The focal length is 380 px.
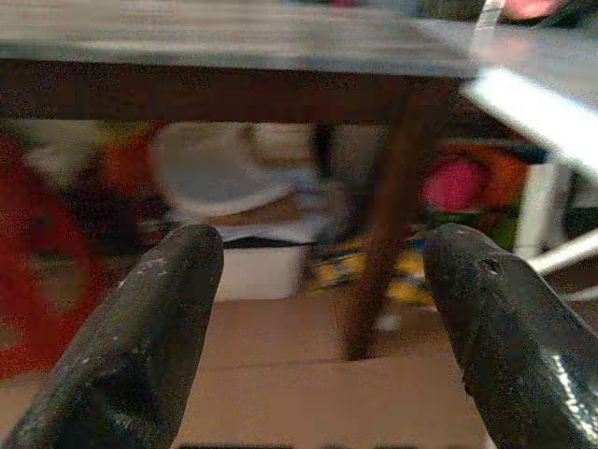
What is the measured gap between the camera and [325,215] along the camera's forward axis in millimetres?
899

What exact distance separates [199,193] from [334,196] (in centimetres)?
32.8

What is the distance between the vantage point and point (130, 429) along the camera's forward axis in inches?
2.39

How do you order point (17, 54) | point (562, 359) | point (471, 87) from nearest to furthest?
point (562, 359), point (17, 54), point (471, 87)

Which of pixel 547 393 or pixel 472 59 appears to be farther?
pixel 472 59

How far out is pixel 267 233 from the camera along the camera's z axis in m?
0.846

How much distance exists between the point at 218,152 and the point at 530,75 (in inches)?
28.28

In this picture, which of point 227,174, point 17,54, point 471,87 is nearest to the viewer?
point 17,54

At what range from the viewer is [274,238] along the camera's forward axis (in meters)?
0.858

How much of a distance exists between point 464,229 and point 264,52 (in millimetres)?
369

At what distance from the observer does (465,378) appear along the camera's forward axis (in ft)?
0.262

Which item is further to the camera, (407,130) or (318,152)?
(318,152)

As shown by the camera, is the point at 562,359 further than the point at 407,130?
No

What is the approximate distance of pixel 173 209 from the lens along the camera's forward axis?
84.4 centimetres

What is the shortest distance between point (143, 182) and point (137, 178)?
1.7cm

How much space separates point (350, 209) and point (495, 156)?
1.190ft

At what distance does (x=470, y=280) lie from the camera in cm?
7.8

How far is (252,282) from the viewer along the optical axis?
0.930 meters

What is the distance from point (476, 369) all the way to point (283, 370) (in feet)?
2.726

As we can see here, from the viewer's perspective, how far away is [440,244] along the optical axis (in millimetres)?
96

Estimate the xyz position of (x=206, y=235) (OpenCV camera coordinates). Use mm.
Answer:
(-24, 2, 95)

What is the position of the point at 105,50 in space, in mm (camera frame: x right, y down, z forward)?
(-197, -176, 379)

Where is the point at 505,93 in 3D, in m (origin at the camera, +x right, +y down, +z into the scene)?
(0.231, -0.151, 0.430)
